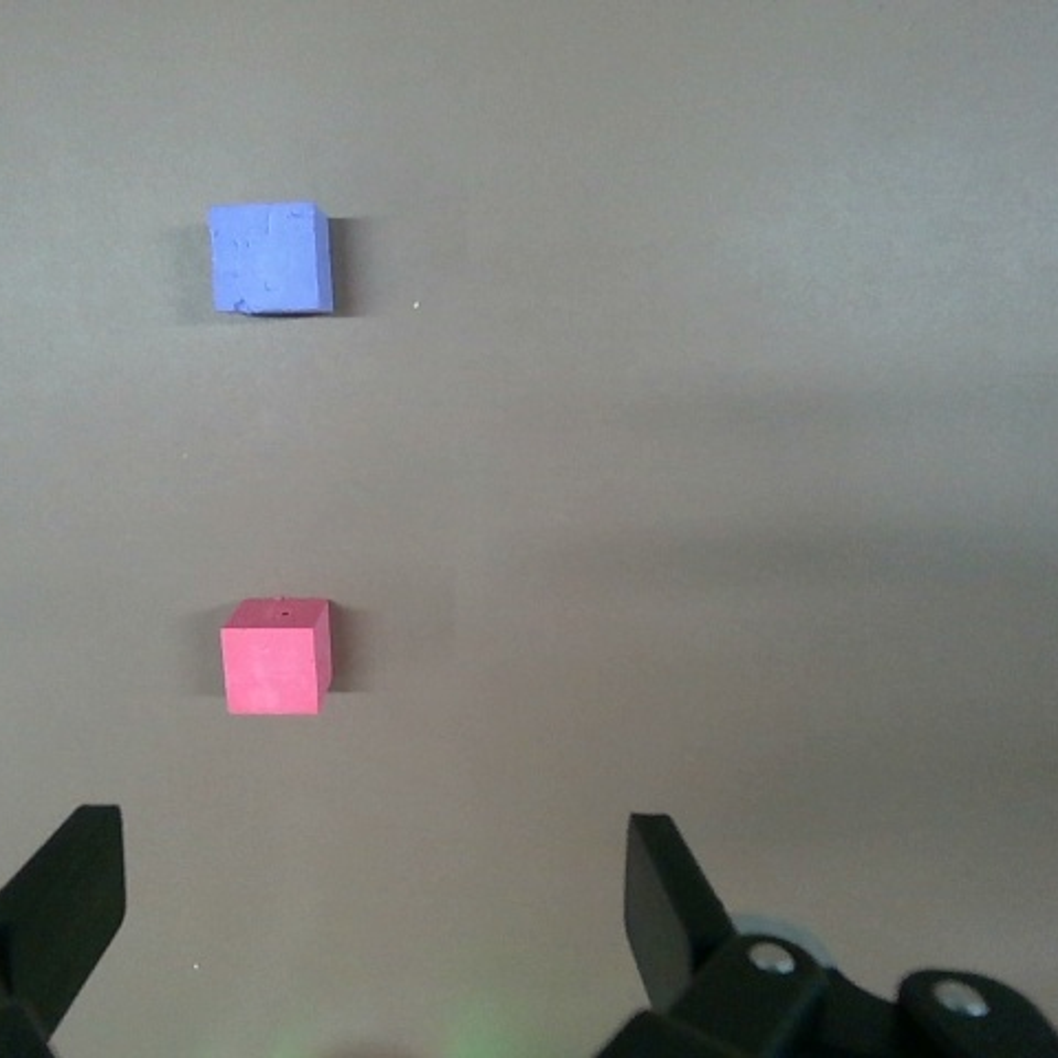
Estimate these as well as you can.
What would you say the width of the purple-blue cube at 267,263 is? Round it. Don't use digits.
three inches
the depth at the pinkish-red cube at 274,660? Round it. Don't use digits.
twenty-one inches
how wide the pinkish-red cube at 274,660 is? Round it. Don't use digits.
three inches
